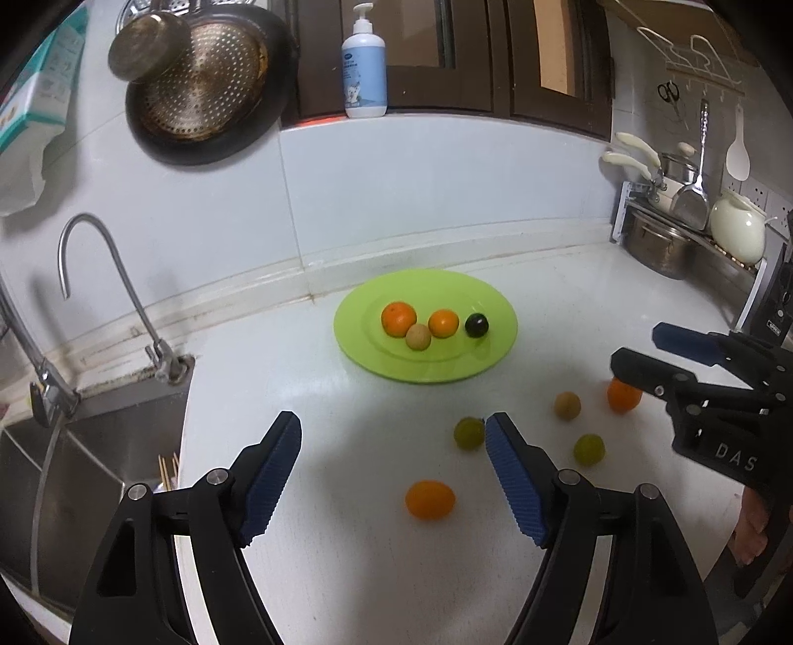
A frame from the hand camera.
- Which direction, as seen by the camera, would carry the orange fruit at (x=397, y=316) away from the yellow-green round fruit at (x=590, y=449) rather than toward it: right or left?
- Left
- If the orange fruit at (x=397, y=316) were turned to face the yellow-green round fruit at (x=590, y=449), would it be facing to the left or right in the photo?
- Right
- If the orange fruit at (x=397, y=316) were moved to exactly where the yellow-green round fruit at (x=590, y=449) is, would it look bigger in the photo?
- Yes
- With y measured downward from the top of the image, whose center has the higher y number, the yellow-green round fruit at (x=590, y=449) or the orange fruit at (x=397, y=316)?
- The yellow-green round fruit
- Should the photographer's focus distance for the yellow-green round fruit at (x=590, y=449) be set farther or nearer compared with that for the orange fruit at (x=397, y=316)?
- Nearer
